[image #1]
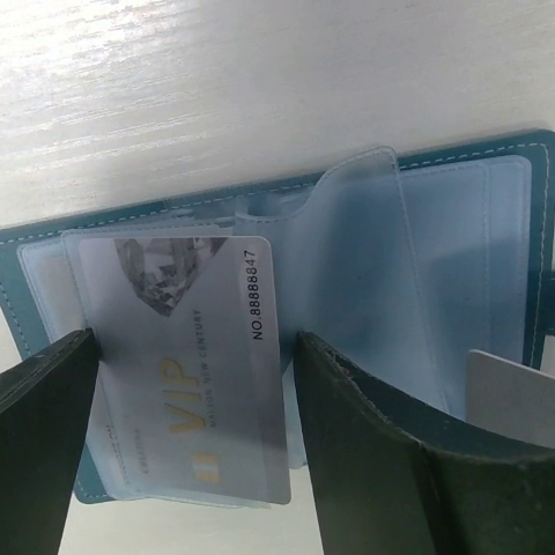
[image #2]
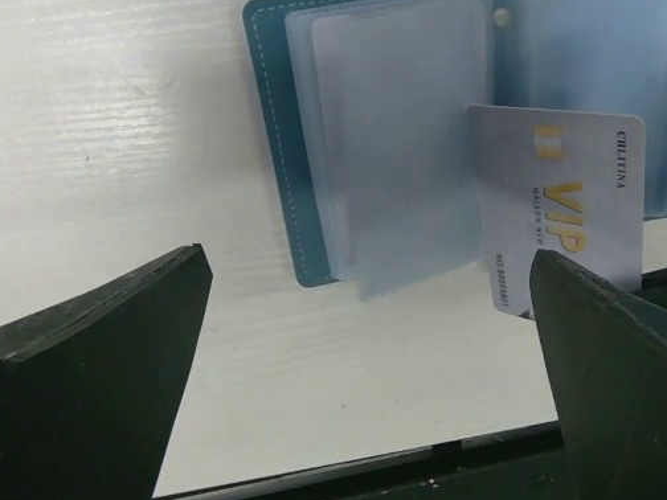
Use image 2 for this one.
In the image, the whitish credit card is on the right.
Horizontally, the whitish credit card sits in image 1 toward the left.
